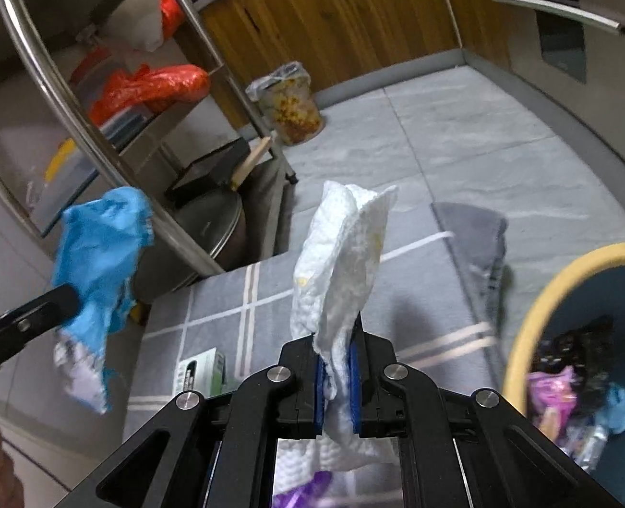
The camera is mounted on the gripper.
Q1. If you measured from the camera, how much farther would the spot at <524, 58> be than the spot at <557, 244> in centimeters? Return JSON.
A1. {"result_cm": 12.3}

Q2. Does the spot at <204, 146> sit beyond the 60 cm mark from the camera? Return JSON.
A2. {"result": true}

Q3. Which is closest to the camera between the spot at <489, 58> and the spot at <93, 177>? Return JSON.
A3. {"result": "spot at <93, 177>"}

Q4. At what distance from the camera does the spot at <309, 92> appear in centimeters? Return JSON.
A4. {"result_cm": 107.0}

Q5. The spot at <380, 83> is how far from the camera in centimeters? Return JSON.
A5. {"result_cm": 119.7}

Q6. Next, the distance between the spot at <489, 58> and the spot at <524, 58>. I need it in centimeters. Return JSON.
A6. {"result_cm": 29.5}

